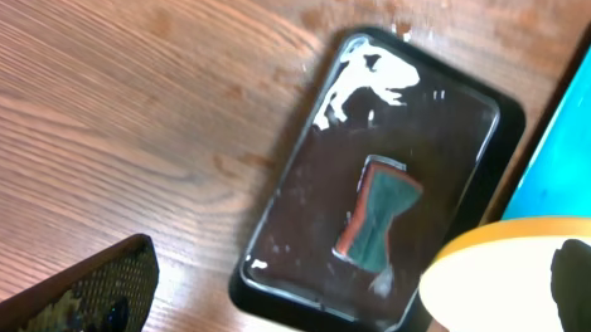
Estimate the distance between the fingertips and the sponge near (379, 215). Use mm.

309 mm.

